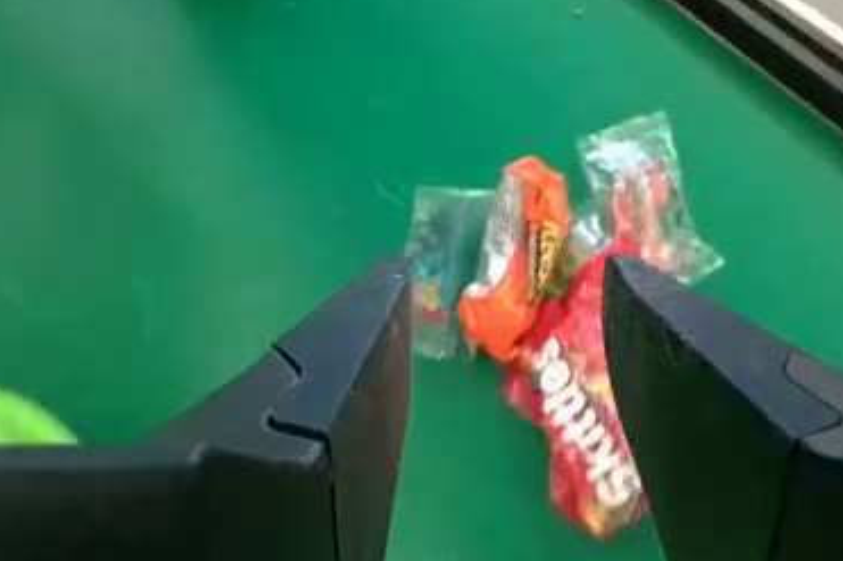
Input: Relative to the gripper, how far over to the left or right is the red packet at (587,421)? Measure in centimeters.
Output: Right: 3.1 centimeters.
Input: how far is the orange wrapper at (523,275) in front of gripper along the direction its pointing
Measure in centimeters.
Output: Around 14.0 centimeters.
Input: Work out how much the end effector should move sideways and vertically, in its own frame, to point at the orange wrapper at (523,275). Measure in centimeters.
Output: Right: 1.3 centimeters, then down: 7.3 centimeters.
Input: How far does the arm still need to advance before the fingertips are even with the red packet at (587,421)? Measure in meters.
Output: Around 0.099 meters.
